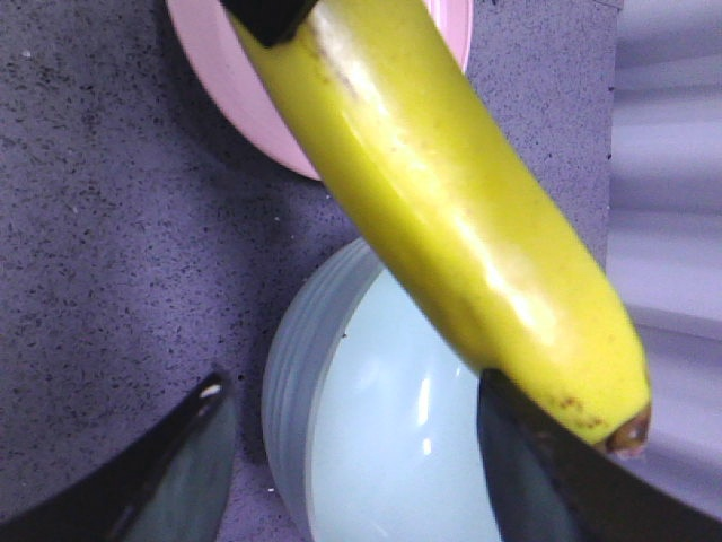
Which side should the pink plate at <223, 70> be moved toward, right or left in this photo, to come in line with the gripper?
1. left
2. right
2.
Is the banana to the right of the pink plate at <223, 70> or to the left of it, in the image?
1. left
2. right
2.
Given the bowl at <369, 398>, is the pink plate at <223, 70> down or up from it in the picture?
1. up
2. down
1.
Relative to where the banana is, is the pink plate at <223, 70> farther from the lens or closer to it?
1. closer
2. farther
2.
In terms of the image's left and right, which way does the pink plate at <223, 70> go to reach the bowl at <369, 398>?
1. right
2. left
1.
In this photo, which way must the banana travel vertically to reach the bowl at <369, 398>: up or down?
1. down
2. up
1.
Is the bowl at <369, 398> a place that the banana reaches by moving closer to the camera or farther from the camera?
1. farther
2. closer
1.
